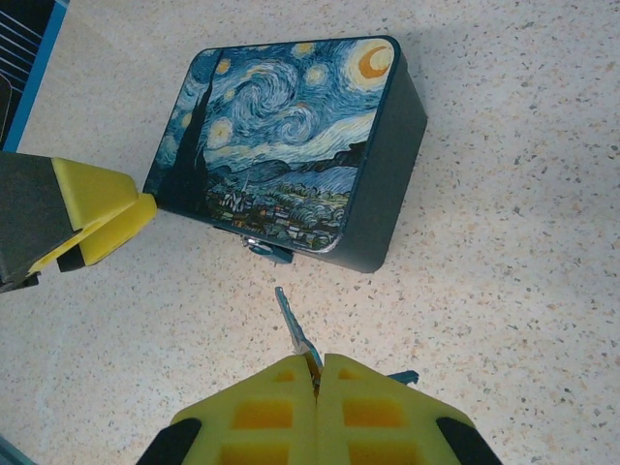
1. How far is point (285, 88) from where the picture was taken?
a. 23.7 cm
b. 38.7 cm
a.
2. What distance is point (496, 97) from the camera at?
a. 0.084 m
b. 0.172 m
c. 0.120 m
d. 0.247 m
d.
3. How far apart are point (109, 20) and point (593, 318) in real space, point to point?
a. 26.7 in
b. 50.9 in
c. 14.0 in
a.
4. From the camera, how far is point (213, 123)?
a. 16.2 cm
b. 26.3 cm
b.
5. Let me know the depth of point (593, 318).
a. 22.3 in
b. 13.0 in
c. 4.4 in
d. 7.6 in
d.
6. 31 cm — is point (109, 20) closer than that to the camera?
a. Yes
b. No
b.
